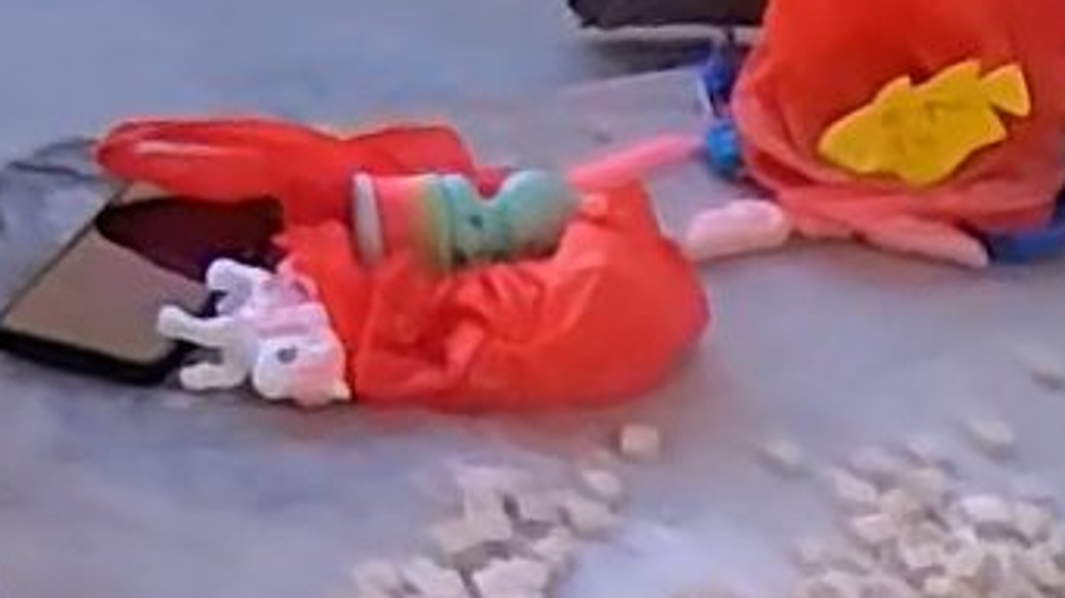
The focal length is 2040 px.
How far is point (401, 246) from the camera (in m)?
0.894
